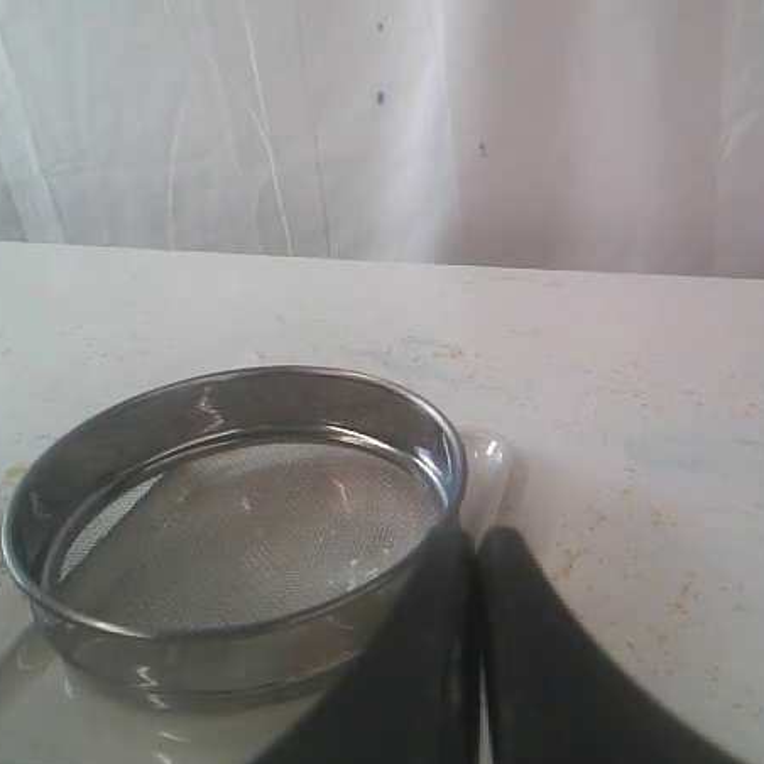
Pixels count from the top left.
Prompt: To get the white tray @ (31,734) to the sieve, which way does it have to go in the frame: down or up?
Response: up

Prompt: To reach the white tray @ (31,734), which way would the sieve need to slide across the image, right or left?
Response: left

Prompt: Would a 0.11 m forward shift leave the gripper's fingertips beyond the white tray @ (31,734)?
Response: no

